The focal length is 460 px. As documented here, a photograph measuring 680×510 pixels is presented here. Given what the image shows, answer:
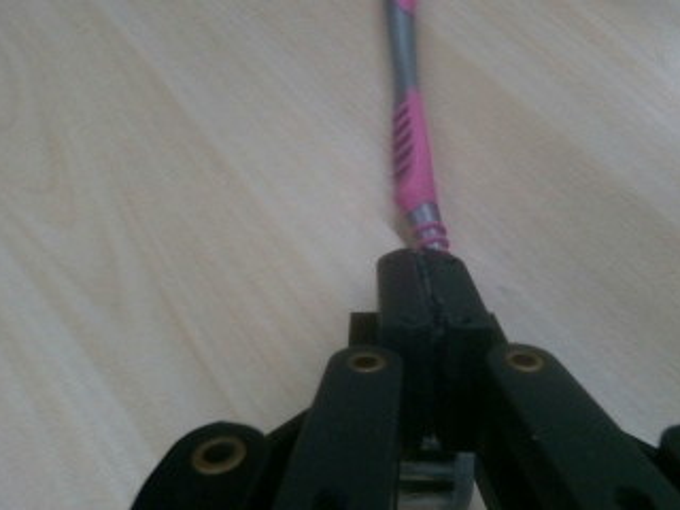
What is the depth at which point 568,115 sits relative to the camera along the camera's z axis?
5.45 inches

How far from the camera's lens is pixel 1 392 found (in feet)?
0.42

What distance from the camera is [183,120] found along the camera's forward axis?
15.3 cm

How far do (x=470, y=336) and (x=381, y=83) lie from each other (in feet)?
0.34

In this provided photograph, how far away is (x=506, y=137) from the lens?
0.14m

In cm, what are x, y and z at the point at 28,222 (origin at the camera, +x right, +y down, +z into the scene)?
(-9.4, -1.0, 14.6)

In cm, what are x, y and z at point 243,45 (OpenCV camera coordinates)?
(-3.3, -7.2, 16.1)

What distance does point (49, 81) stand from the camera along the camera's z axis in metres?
0.16

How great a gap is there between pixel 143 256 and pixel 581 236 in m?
0.12

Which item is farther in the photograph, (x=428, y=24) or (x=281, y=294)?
(x=428, y=24)

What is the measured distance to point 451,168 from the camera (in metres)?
0.14

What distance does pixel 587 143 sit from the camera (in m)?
0.13

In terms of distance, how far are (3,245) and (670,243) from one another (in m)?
0.19

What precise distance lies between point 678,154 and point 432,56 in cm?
8.2

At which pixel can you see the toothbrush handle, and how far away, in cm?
(413, 139), 13.9 cm

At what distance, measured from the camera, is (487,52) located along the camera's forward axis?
5.93 inches

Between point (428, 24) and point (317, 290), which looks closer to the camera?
point (317, 290)
